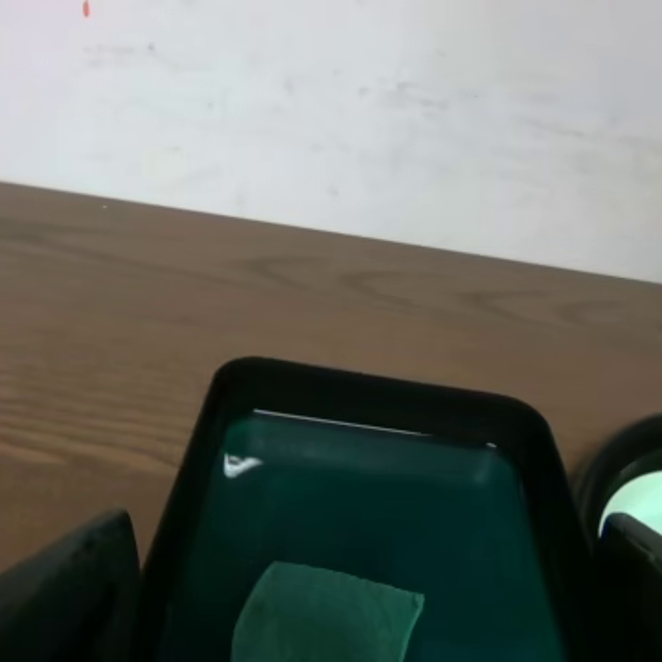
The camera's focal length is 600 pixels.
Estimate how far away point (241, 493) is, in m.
0.303
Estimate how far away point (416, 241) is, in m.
0.622
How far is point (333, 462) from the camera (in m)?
0.331
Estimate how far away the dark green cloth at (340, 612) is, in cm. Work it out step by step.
Real size: about 6.8 cm
Opposite edges: (243, 612), (420, 612)
Size in the image = 420 - 243 = 177 px
Distance = focal length * real size / size in the image = 600 * 6.8 / 177 = 23.1 cm
